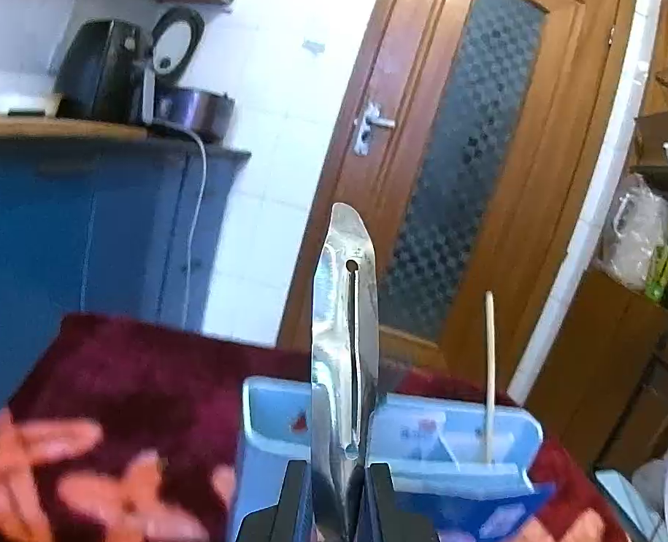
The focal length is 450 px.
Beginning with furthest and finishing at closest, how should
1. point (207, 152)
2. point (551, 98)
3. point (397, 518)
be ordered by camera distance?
point (551, 98) > point (207, 152) > point (397, 518)

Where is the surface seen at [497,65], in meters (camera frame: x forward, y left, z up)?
(1.328, -0.527, 0.709)

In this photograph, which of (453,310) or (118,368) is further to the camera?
(453,310)

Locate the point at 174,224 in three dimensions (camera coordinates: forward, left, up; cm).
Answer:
(116.2, 42.5, 13.7)

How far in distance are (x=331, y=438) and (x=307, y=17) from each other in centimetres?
157.9

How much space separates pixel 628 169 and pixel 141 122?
1399mm

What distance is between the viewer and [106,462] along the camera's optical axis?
26.5cm

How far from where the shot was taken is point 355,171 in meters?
1.449

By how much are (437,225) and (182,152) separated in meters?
0.829

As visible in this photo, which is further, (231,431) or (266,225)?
(266,225)

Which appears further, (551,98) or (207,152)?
(551,98)

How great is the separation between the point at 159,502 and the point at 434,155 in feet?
4.438

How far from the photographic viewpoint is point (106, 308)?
92.9cm

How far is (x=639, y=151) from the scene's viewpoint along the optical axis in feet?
3.841

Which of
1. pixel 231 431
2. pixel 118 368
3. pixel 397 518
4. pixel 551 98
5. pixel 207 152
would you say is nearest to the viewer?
pixel 397 518

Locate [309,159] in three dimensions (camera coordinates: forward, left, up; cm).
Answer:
(148.9, 8.1, 37.9)

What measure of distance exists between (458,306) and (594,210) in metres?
0.599

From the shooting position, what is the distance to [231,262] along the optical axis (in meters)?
1.591

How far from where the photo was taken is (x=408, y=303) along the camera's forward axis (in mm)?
1530

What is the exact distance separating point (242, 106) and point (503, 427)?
1.444m

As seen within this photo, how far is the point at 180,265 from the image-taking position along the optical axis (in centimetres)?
128.6

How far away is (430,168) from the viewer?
56.14 inches

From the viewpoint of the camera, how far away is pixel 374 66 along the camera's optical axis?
54.01 inches
